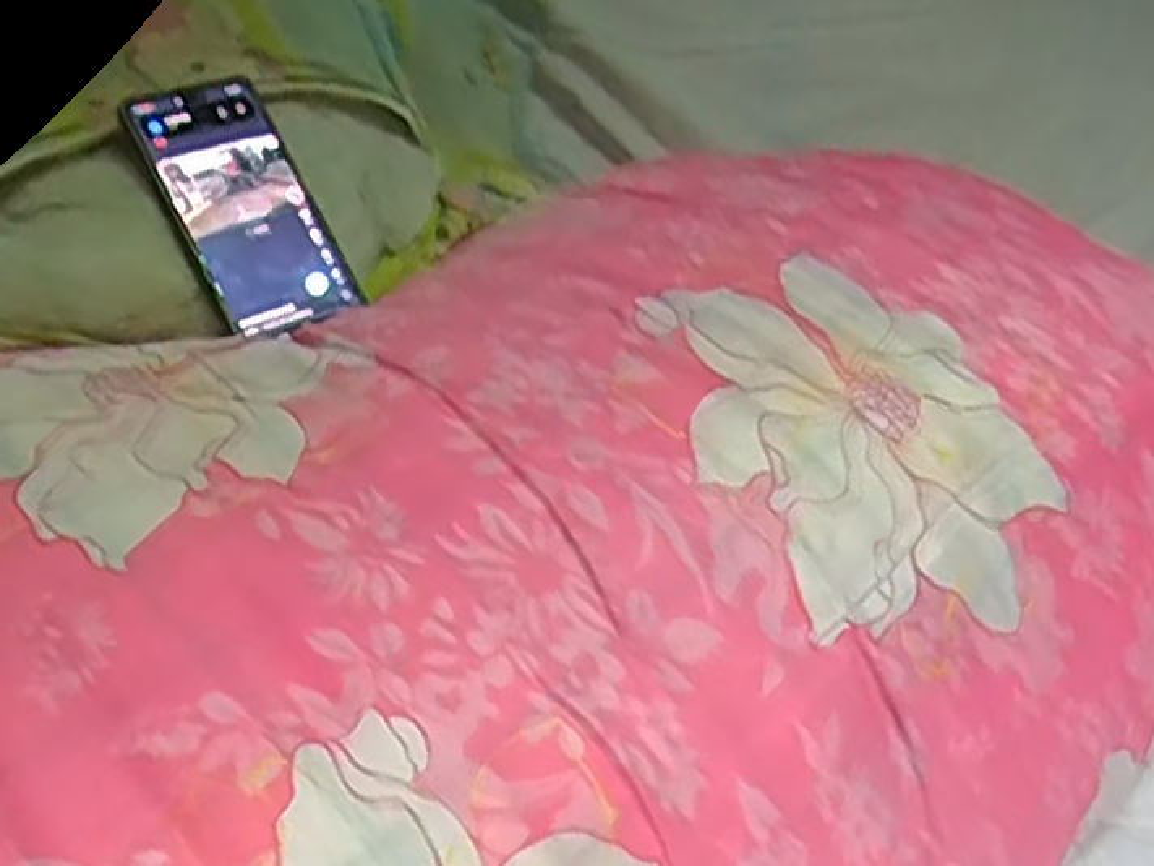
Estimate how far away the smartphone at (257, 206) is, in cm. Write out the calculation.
Opposite edges: (179, 87), (304, 324)
Real size across the view: about 14.6 cm
Size in pixels = sqrt((304 - 179)^2 + (324 - 87)^2) = 268 px
Focal length: about 1200 px
Distance from the camera = focal length * real size / size in pixels = 1200 * 14.6 / 268 = 65.4 cm
